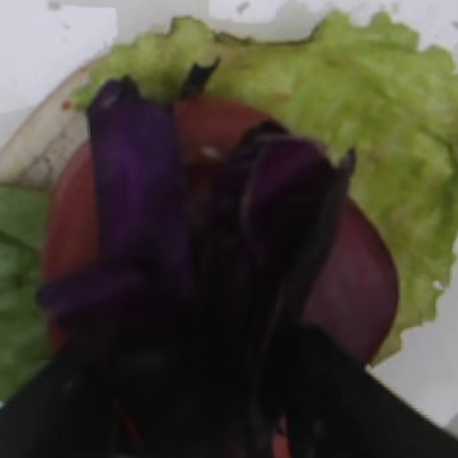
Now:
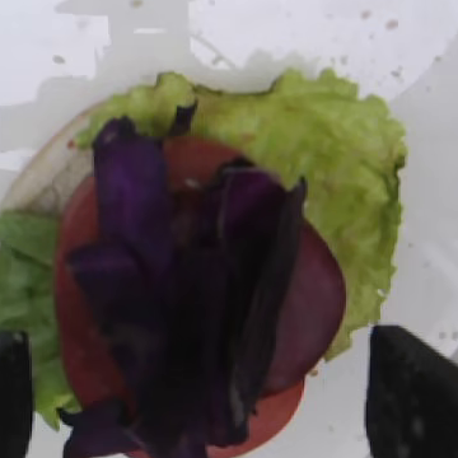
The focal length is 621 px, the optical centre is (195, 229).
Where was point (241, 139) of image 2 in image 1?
[271, 99]
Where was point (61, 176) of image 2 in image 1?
[55, 143]
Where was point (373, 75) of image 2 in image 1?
[430, 26]
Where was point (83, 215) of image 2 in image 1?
[79, 190]
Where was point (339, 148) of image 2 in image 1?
[391, 110]
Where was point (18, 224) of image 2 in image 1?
[2, 199]
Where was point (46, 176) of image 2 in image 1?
[37, 144]
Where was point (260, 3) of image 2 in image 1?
out of view
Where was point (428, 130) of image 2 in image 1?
out of view
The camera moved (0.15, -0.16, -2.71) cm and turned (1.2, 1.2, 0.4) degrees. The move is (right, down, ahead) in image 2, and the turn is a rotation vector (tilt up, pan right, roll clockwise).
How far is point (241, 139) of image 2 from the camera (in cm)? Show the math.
In image 1: (271, 99)
Lens distortion: small
With the camera's turn undone = (271, 99) rotated by (-1.2, -1.2, -0.4) degrees = (257, 112)
Shift in y = 112 - 139 = -27 px
Pixels from centre = 112 - 229 = -117 px
Depth = (focal length · move down - pixels from centre · move ahead) / shift = (621 · (-0.16) - (-117) · (-2.71)) / (-27) = (-99.36 - 317.07) / (-27) = -416.43 / (-27) = 15.4 cm
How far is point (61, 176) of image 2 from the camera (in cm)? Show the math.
In image 1: (55, 143)
Lens distortion: small
With the camera's turn undone = (55, 143) rotated by (-1.2, -1.2, -0.4) degrees = (41, 157)
Shift in x = 41 - 61 = -20 px
Pixels from centre = 41 - 195 = -154 px
Depth = (focal length · move right - pixels from centre · move ahead) / shift = (621 · 0.15 - (-154) · (-2.71)) / (-20) = (93.15 - 417.34) / (-20) = -324.19 / (-20) = 16.2 cm
